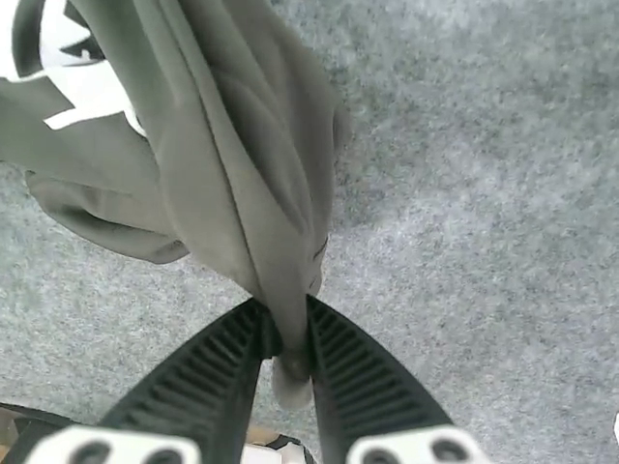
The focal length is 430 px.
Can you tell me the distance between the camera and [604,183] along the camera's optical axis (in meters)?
0.20

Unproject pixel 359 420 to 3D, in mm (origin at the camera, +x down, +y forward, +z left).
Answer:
(36, 84, -8)

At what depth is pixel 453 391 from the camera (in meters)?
0.26

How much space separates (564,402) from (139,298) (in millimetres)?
253

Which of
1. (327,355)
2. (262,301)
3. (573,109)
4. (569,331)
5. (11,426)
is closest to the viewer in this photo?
(327,355)

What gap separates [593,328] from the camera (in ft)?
0.78

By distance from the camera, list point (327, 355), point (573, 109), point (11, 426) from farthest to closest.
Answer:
point (11, 426), point (573, 109), point (327, 355)

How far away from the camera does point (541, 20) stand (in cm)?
17.1

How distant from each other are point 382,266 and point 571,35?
0.416ft

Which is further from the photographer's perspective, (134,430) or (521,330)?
(521,330)

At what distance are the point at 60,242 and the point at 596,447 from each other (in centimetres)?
34.0

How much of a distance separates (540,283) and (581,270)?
0.02m

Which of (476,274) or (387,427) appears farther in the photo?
(476,274)

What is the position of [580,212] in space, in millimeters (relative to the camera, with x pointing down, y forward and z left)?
(-10, 206, -123)

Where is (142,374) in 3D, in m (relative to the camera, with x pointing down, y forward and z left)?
(0.084, 0.258, 0.104)

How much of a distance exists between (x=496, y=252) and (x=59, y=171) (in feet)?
0.66

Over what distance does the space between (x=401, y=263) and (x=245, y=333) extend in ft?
0.41

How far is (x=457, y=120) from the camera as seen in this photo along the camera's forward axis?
0.19m

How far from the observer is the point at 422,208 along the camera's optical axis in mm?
208

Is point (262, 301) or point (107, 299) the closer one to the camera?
point (262, 301)

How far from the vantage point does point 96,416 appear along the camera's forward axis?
273mm

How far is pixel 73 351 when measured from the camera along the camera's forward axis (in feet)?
0.82

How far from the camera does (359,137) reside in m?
0.19
